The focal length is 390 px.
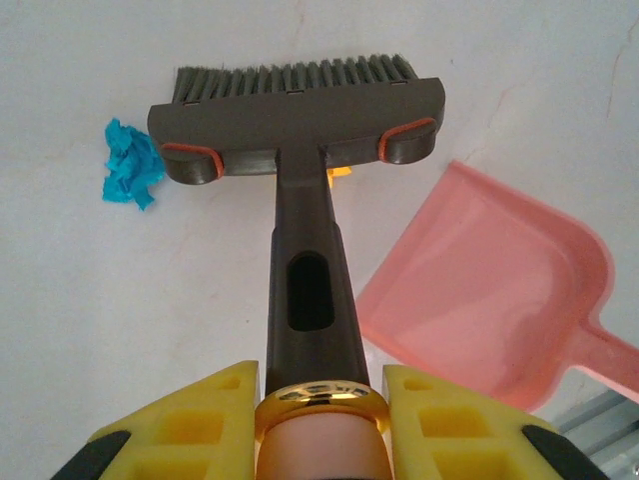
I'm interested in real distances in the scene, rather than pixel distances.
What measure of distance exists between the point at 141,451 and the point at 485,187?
0.294 meters

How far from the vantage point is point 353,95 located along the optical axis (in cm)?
18.8

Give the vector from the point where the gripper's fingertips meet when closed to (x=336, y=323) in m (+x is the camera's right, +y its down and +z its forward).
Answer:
(0.002, -0.015, 0.000)

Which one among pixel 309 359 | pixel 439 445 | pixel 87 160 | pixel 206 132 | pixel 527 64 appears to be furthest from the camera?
pixel 527 64

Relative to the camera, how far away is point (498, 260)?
305mm

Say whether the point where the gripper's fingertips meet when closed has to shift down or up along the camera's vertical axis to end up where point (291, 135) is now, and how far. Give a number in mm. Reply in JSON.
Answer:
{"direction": "up", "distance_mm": 79}

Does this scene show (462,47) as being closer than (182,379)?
No

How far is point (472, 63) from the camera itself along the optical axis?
0.297m

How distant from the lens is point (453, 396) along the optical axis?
74 millimetres

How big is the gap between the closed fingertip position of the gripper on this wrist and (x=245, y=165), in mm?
105

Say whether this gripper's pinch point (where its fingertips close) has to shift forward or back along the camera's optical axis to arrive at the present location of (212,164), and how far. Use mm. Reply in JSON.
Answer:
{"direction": "forward", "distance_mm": 72}

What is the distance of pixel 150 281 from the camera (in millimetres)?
244

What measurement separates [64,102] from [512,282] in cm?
33.4

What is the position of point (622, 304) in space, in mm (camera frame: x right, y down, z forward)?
(261, 56, 336)

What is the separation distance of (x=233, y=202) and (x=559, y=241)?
26.1 centimetres

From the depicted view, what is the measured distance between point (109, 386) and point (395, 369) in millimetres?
220

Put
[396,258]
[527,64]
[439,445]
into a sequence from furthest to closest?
[527,64]
[396,258]
[439,445]

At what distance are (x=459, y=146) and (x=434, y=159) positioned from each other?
2.4cm

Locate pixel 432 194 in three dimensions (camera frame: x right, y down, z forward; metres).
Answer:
(0.083, -0.033, 0.290)

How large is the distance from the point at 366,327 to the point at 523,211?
0.157 m

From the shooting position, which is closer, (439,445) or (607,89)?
(439,445)

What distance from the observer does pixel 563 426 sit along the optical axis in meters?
0.322

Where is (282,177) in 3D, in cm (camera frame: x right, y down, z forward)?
(-1.4, -2.3, 14.5)

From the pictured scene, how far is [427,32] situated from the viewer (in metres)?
0.287

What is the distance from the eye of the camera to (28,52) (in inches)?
8.90

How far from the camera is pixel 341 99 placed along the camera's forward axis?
0.186m

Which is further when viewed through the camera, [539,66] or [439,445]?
[539,66]
